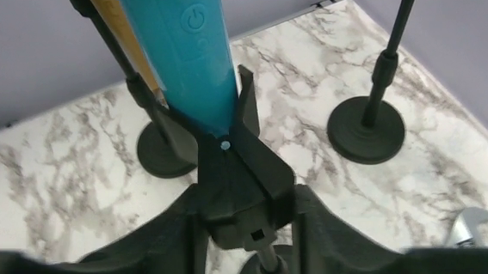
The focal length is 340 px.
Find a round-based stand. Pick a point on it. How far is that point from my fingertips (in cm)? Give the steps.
Where the fingertips would meet: at (251, 191), depth ≈ 14.9 cm
Round-based stand: at (361, 144), depth ≈ 46.4 cm
Forward = object depth - fingertip depth = 46.4 - 14.9 = 31.5 cm
Right of the fingertips ≈ 13.8 cm
Down from the fingertips ≈ -2.3 cm
Total distance = √(forward² + right² + down²) = √(31.5² + 13.8² + (-2.3)²) = 34.5 cm
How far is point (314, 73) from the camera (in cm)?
55.5
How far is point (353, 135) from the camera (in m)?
0.471
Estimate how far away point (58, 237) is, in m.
0.449
